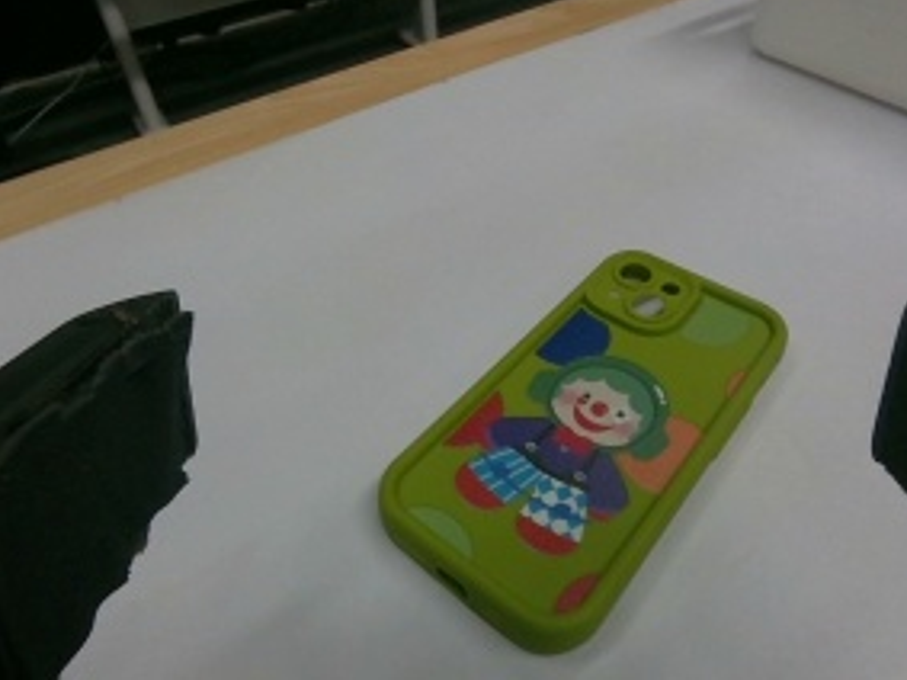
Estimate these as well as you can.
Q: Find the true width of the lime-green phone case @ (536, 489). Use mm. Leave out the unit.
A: 73
